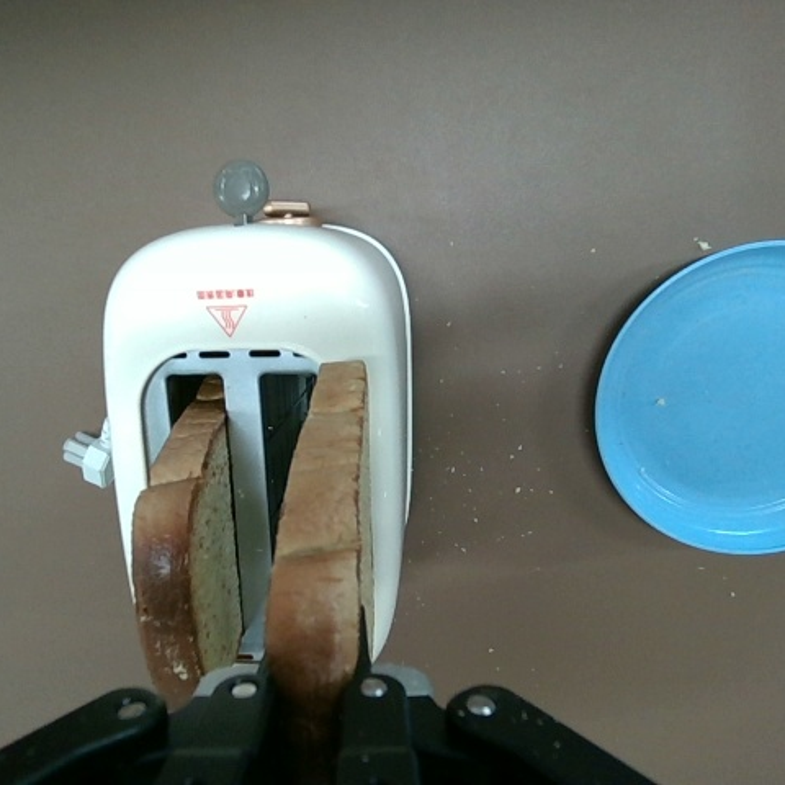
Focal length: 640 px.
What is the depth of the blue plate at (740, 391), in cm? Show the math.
Real size ≈ 19.4 cm
Edge pixels: (737, 247), (737, 551)
Apparent size = 551 - 247 = 304 px
Depth = focal length * real size / apparent size = 640 * 19.4 / 304 = 40.8 cm
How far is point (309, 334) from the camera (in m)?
0.260
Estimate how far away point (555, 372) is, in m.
0.415
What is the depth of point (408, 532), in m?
0.450
